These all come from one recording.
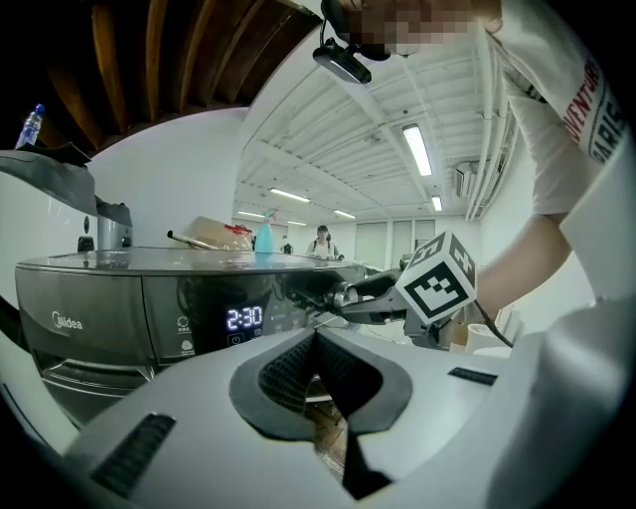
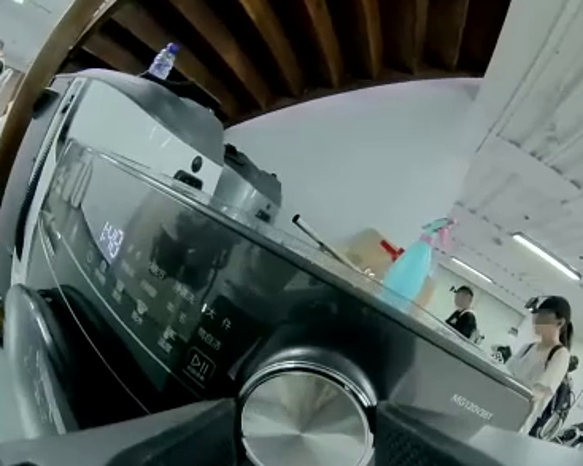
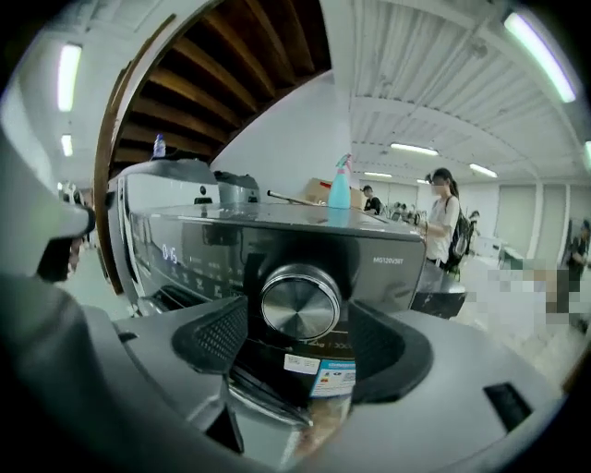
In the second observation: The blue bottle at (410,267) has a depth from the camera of 0.5 m.
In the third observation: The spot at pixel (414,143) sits 2.5 m from the camera.
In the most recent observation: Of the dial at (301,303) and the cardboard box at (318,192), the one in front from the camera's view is the dial.
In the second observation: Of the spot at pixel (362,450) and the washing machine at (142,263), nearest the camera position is the spot at pixel (362,450).
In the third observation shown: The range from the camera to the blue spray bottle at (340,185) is 0.5 m.
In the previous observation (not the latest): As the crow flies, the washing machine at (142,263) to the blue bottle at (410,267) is 0.5 m.
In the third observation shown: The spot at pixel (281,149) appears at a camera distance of 1.5 m.
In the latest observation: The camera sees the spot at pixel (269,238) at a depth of 0.1 m.
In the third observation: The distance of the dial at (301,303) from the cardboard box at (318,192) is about 1.4 m.
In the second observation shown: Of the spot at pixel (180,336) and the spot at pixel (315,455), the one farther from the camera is the spot at pixel (180,336).
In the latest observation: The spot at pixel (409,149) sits 2.3 m from the camera.
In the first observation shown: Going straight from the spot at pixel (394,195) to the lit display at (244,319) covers 4.7 m.
